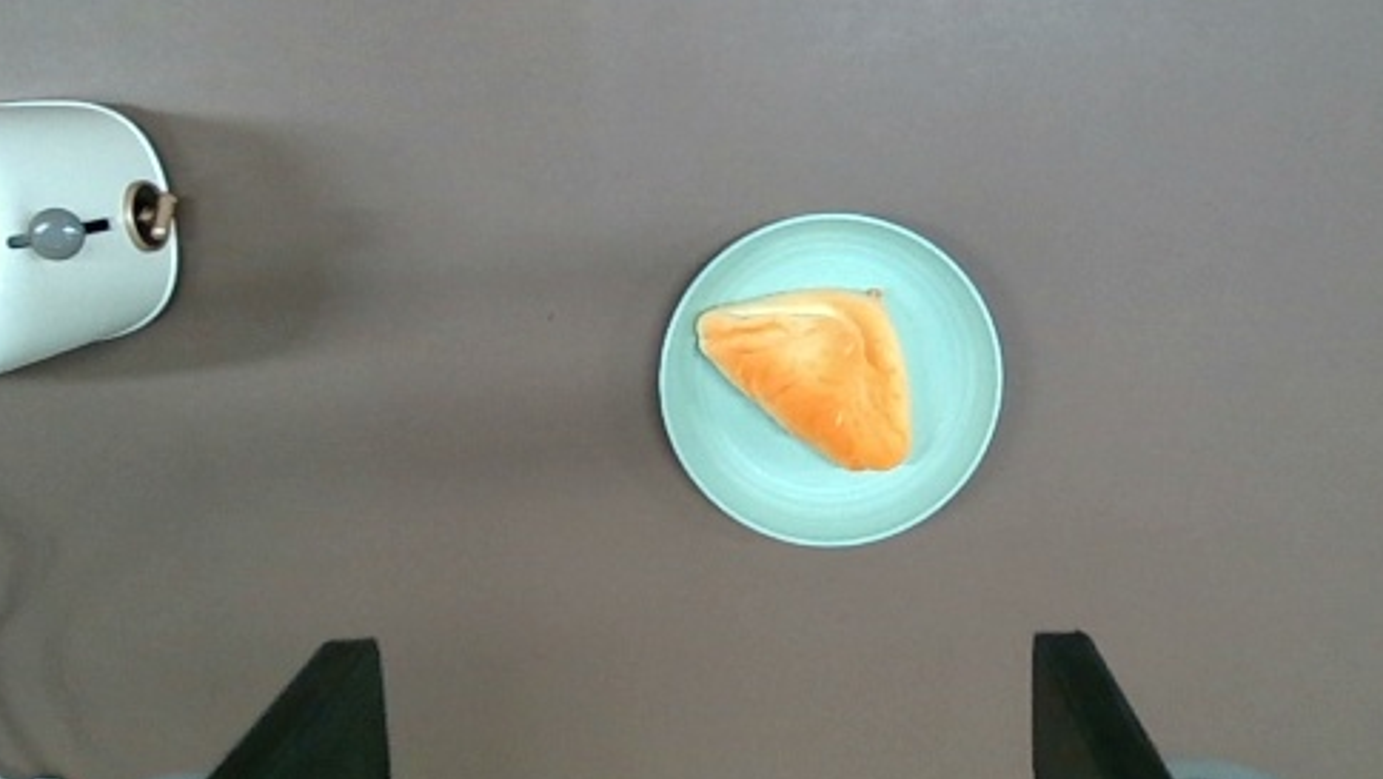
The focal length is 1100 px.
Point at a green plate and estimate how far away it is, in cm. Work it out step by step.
Location: (759, 475)
Edges: (660, 380), (1002, 380)
Span in pixels = 1002 − 660 = 342 px
Real span ≈ 20.2 cm
Depth = focal length × real span ÷ span in pixels = 1100 × 20.2 ÷ 342 = 65.0 cm
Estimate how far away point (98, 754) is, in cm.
68.7
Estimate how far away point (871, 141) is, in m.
0.65
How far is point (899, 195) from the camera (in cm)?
65.0
